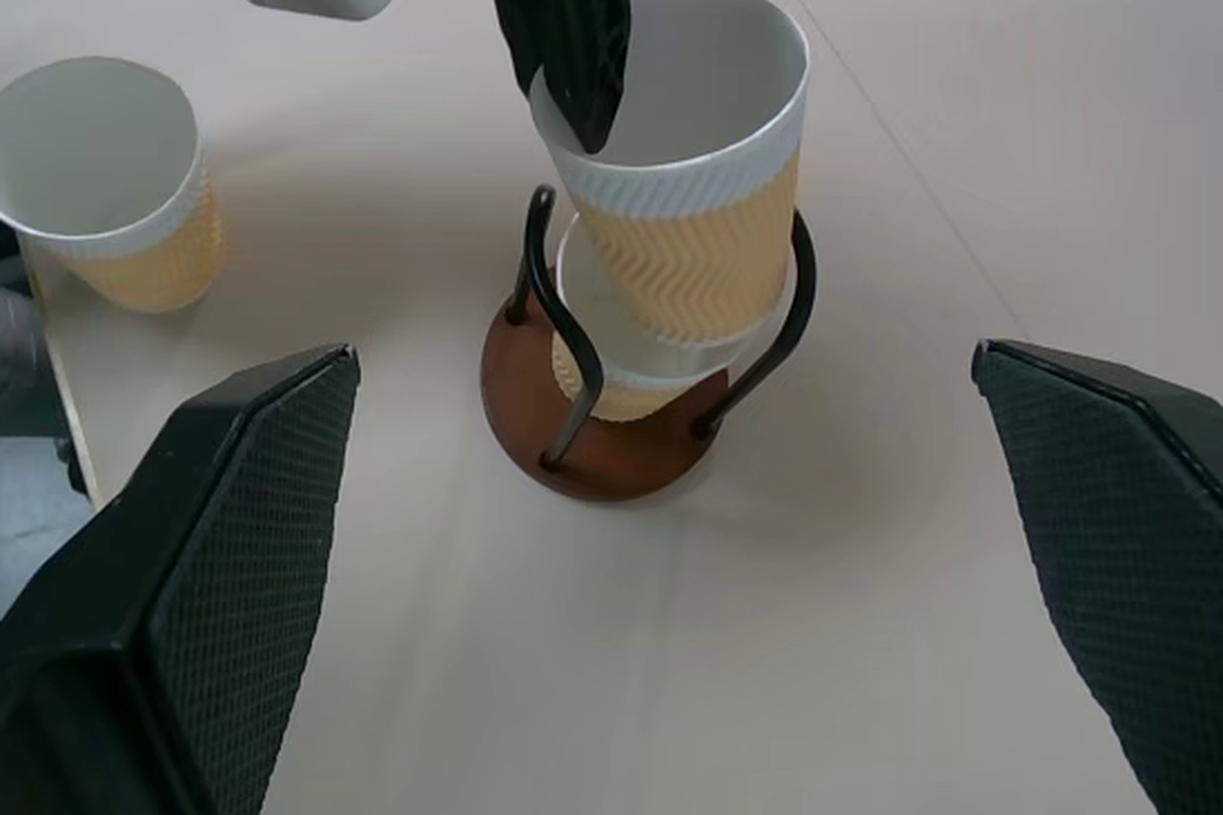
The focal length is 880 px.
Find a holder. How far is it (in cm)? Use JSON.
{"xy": [589, 459], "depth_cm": 34.0}
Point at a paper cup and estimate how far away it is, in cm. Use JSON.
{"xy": [87, 152], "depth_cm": 32.2}
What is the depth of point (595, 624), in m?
0.324
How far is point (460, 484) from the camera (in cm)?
34.0
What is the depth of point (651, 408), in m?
0.325
